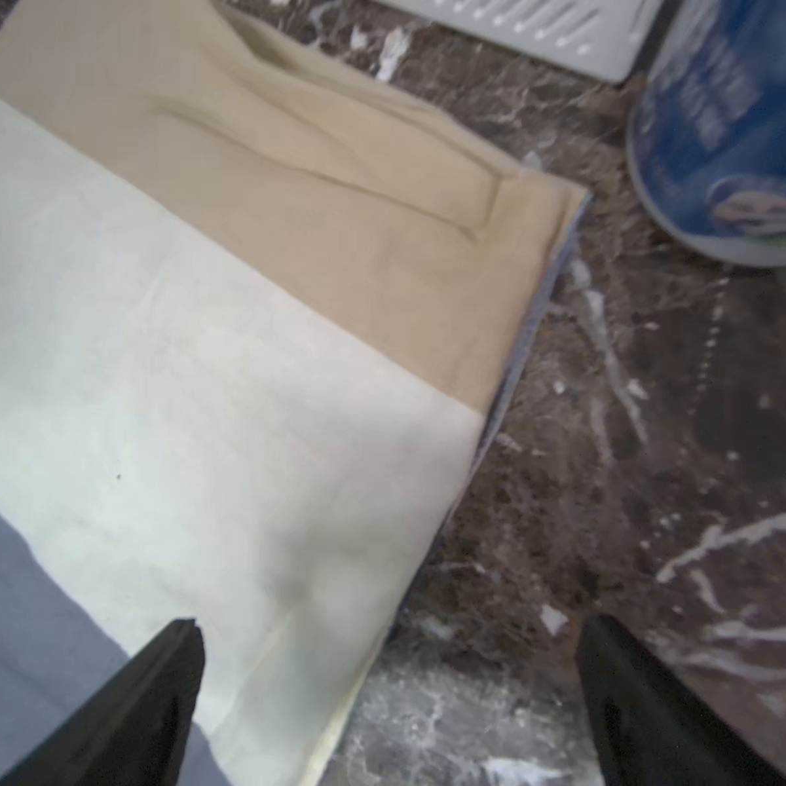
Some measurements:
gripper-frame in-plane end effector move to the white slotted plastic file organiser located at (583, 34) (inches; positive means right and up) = 2, 5
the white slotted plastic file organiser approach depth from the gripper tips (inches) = 3
